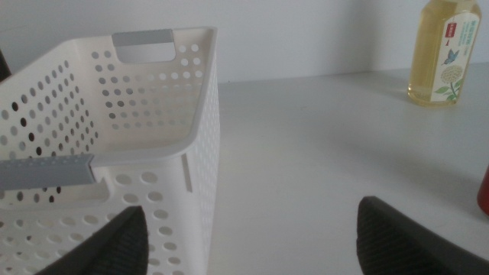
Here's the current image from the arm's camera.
On the wrist cam picture, the tea bottle located at column 448, row 53 is away from where the fingers aim, vertically, by 0.014 m up.
The lateral move that lines the hand up with the red can located at column 484, row 190 is 0.214 m right.
For the fingertips to be even with the tea bottle located at column 448, row 53, the arm must advance 0.355 m.
The Euclidean distance from the gripper fingertips to the dustbin located at column 153, row 131 is 0.377 m.
In the pointing direction, the distance still to close between the jaws and the red can located at column 484, row 190 is 0.175 m.
To line up with the tea bottle located at column 448, row 53, the gripper must shift right.
